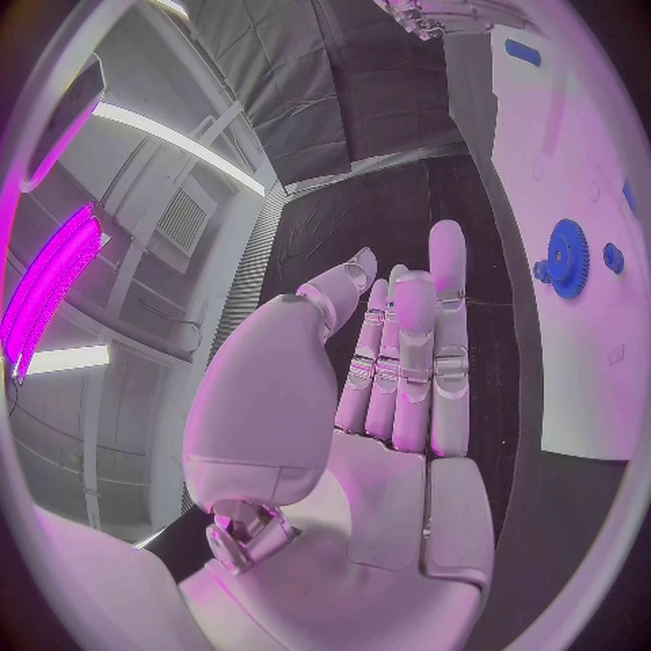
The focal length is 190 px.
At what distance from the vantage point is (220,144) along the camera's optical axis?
1.671 metres

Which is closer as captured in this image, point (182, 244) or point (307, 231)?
point (307, 231)

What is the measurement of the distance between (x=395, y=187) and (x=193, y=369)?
5.862ft

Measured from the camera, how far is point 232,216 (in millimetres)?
1916

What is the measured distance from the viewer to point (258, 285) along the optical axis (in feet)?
4.043

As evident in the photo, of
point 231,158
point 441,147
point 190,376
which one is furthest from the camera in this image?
point 231,158

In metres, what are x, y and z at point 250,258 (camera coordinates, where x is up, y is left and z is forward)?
(0.457, 0.646, 1.401)

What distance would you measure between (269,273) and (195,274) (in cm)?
108.5

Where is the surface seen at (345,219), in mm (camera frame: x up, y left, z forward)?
(533, -101, 1056)

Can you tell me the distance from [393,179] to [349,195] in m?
0.307

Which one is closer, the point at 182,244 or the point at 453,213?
the point at 453,213

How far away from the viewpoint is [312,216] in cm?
120.5

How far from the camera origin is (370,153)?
3.582 feet

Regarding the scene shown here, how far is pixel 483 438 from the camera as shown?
0.501 meters

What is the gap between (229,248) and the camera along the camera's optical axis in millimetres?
1631

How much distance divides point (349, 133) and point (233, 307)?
4.288ft

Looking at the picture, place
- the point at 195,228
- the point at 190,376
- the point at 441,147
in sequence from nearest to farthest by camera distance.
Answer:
1. the point at 441,147
2. the point at 190,376
3. the point at 195,228

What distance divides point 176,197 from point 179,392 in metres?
1.489

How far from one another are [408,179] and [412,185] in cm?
5.6

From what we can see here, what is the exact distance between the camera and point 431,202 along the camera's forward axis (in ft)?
2.717

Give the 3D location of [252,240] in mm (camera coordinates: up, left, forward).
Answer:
(613, 667, 1480)

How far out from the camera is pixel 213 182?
67.35 inches

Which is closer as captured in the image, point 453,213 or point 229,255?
point 453,213
